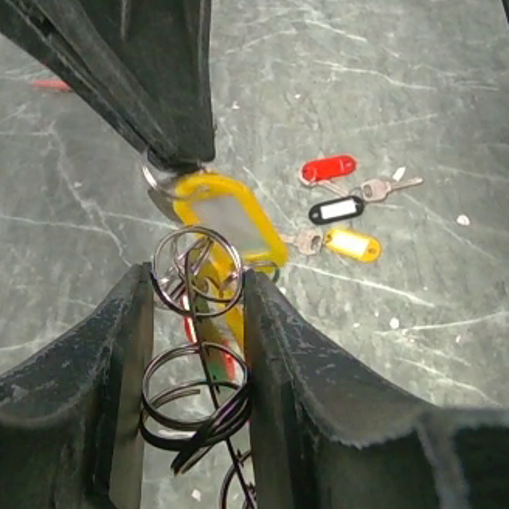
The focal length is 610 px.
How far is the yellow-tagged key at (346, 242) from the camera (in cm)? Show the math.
Physical size ≈ 4.7 cm
Endpoints: (327, 235), (379, 254)
Apparent size = √((379 − 327)² + (254 − 235)²) = 55 px
Depth = focal length × physical size ÷ apparent size = 610 × 4.7 ÷ 55 = 52.1 cm
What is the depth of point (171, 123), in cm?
14.9
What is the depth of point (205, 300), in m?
0.148
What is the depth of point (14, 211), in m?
0.666
